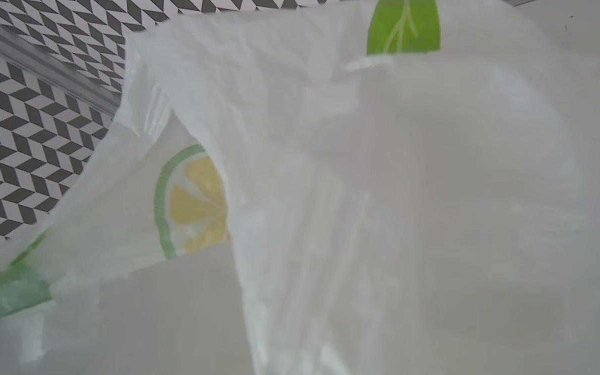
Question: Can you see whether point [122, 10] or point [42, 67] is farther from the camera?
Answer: I'd go with point [42, 67].

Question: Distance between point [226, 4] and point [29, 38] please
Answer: Looks like 35.3 cm.

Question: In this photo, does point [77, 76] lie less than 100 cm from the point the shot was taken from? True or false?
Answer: True.

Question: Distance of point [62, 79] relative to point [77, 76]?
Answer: ~2.4 cm

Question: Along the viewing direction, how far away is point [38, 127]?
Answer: Around 61.9 cm.

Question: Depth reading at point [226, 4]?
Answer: 41.0 cm.

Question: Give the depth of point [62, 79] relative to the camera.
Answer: Maybe 60.1 cm.

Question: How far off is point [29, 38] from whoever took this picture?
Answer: Roughly 54.5 cm from the viewpoint.

